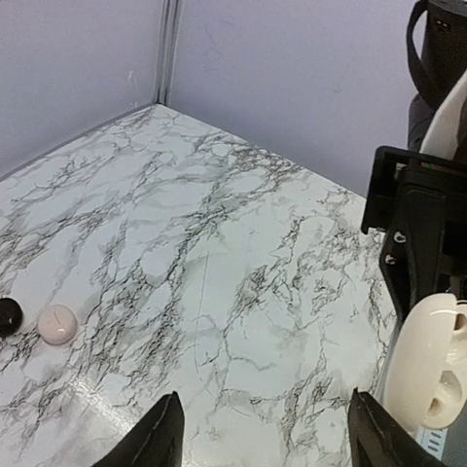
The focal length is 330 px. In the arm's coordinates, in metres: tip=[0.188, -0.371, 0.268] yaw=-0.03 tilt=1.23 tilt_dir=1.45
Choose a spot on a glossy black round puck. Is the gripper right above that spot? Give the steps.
Glossy black round puck: at (5, 316)
Spot straight below the gripper: below the picture
Error right in the picture: about -0.260 m
Error up in the picture: about 0.124 m
Picture right, in the arm's axes = (cos(yaw), sin(yaw)) = (cos(-0.03), sin(-0.03)) = (1.000, -0.030)
Picture up, in the arm's axes = (-sin(yaw), cos(yaw)) = (0.030, 1.000)
Move = error right * picture right + error up * picture up = -0.260 * (1.000, -0.030) + 0.124 * (0.030, 1.000) = (-0.256, 0.132) m
New position = tip + move = (0.188, -0.371) + (-0.256, 0.132) = (-0.068, -0.239) m
Length of the move = sqrt((-0.256)^2 + 0.132^2) = 0.288 m
Lined up (within 0.02 m)? 0.288 >= 0.02, so no
